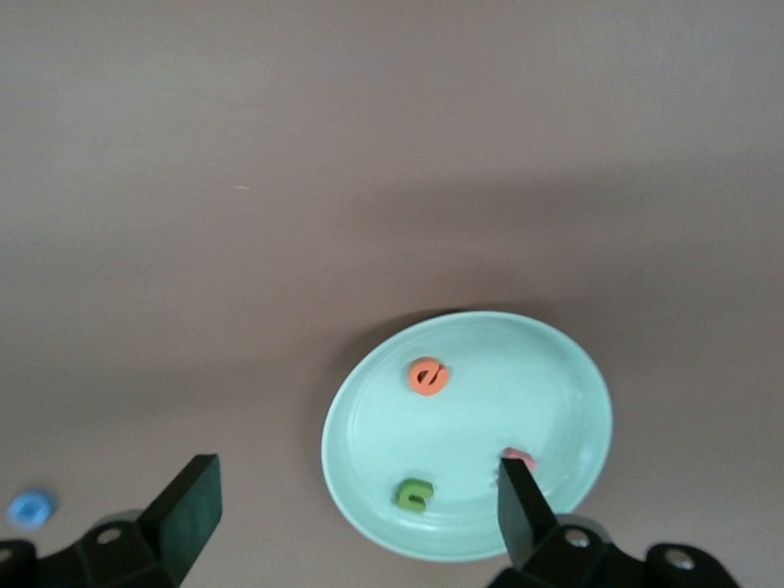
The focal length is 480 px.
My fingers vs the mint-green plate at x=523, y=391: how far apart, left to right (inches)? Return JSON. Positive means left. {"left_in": -4.1}
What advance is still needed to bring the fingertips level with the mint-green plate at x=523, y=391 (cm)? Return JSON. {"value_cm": 16.7}
